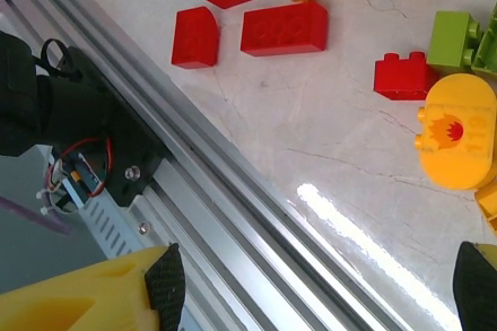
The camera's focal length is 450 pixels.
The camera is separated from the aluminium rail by 14 inches.
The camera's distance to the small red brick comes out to 10 inches.
